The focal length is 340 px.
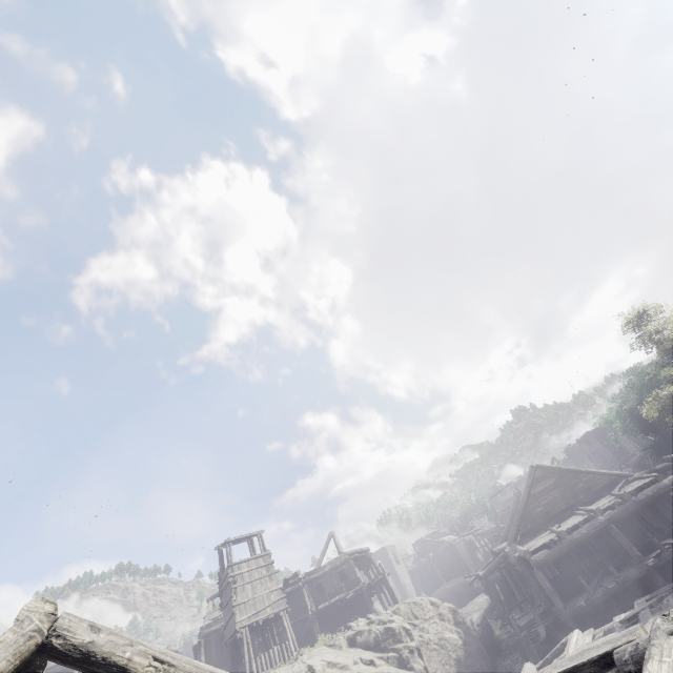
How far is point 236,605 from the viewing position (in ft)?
75.0

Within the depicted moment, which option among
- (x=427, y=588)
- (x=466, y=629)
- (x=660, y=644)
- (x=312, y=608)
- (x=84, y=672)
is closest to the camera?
(x=660, y=644)

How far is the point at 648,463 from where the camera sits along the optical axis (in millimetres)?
36812

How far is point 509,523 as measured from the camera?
28.4 metres

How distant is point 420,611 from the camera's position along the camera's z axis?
23.0 meters

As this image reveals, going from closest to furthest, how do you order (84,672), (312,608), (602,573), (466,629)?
(84,672) → (602,573) → (466,629) → (312,608)

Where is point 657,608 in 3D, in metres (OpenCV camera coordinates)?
(10.05, 8.50, 10.52)

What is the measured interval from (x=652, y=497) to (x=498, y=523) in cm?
4857

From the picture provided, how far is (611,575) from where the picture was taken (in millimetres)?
17562

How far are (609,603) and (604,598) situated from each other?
2.41m

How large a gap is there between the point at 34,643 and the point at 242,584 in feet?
80.4

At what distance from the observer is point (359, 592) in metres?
29.8

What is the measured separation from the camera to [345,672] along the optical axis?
16422 mm

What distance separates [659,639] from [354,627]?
82.4ft

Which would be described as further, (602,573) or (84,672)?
(602,573)

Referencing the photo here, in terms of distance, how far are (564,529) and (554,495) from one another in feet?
9.98

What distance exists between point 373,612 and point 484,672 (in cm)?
749

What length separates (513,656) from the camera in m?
23.3

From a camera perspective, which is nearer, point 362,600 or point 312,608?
point 312,608

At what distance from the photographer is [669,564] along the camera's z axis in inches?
699

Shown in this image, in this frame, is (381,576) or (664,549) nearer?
(664,549)

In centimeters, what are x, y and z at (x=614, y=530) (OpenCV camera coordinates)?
(1441, 1005, 1744)

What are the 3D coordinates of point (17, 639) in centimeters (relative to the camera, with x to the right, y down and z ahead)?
(-374, 355, 394)
